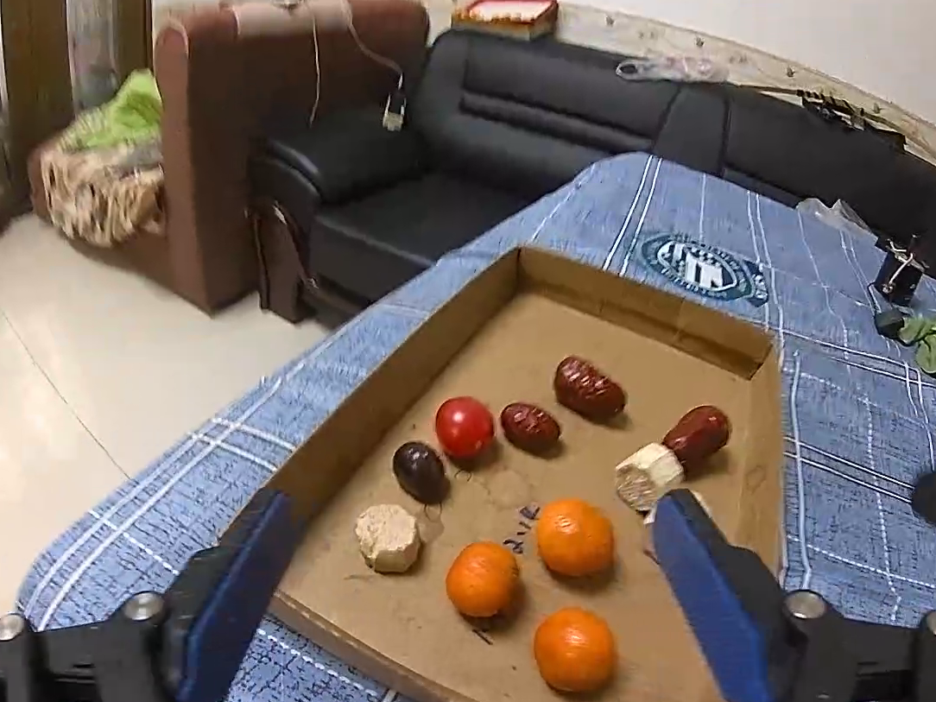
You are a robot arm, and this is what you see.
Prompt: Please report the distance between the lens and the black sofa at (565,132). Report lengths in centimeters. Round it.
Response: about 141cm

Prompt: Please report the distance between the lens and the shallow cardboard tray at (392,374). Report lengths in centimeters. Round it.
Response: about 27cm

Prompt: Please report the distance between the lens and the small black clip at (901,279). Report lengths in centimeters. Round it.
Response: about 49cm

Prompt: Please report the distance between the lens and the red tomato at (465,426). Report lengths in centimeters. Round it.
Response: about 25cm

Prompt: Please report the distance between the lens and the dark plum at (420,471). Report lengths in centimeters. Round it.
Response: about 23cm

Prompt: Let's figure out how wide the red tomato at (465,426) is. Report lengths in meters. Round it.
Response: about 0.03m

